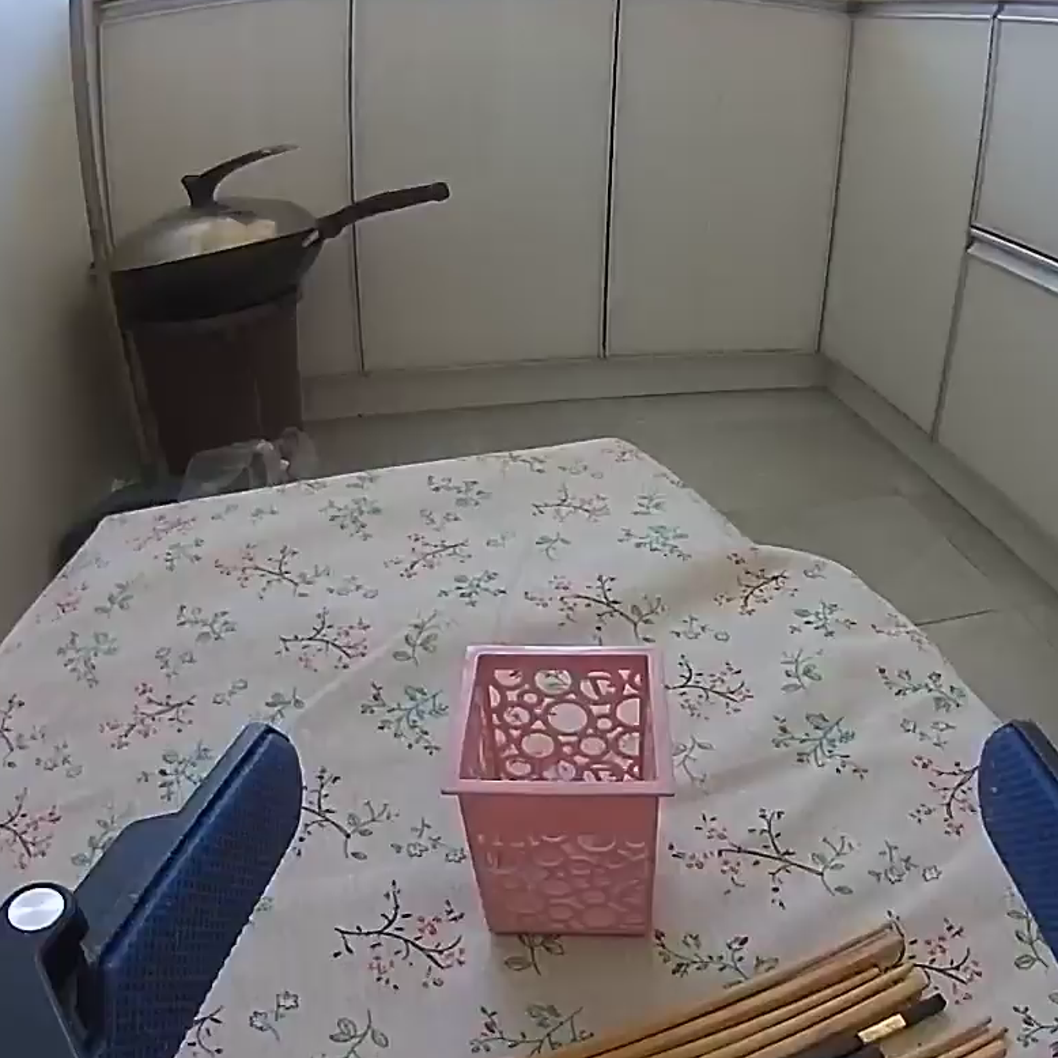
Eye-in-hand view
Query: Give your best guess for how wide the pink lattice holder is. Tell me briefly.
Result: Close to 7.3 centimetres.
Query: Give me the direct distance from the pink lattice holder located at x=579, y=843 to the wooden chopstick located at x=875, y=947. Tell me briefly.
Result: Around 13.7 centimetres.
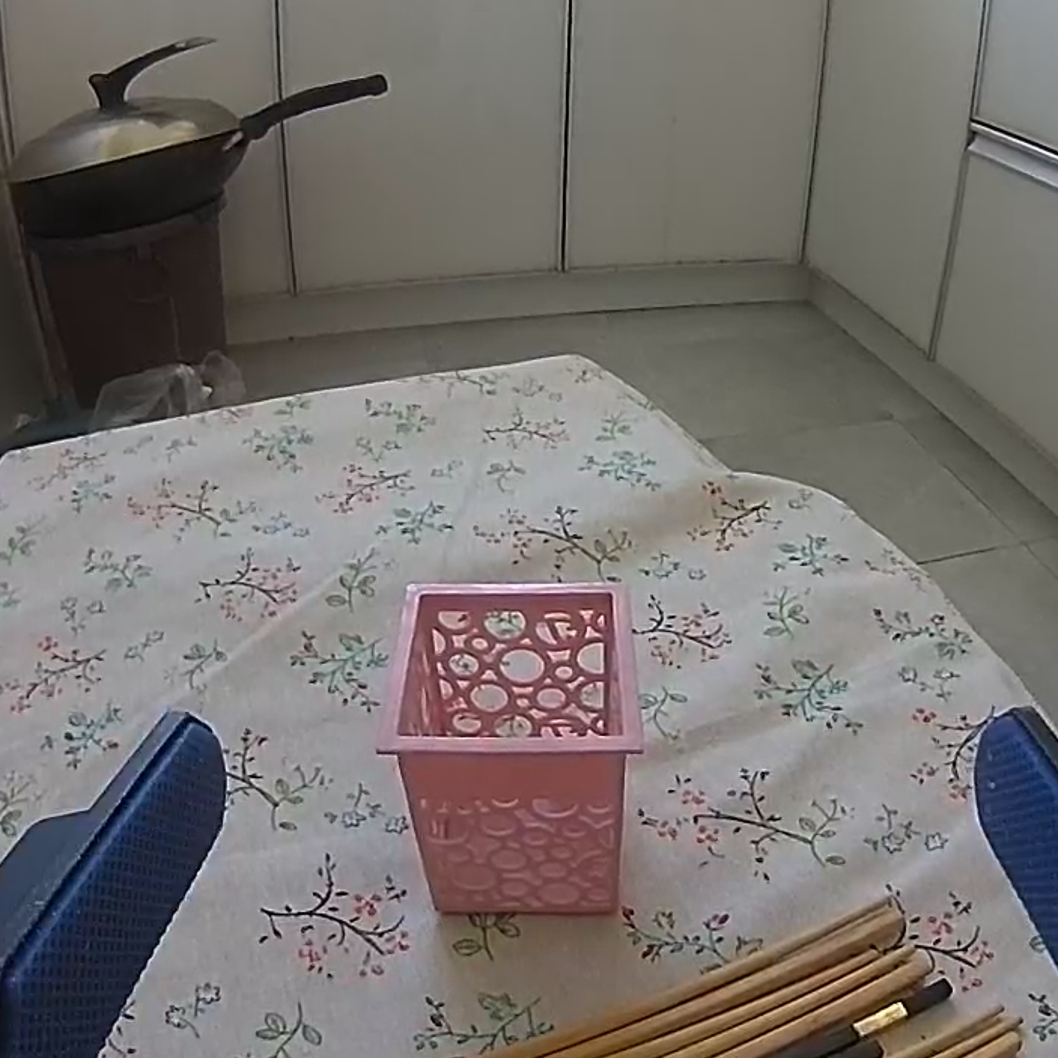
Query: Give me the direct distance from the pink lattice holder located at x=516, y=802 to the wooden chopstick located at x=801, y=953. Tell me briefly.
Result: Around 12.3 centimetres.
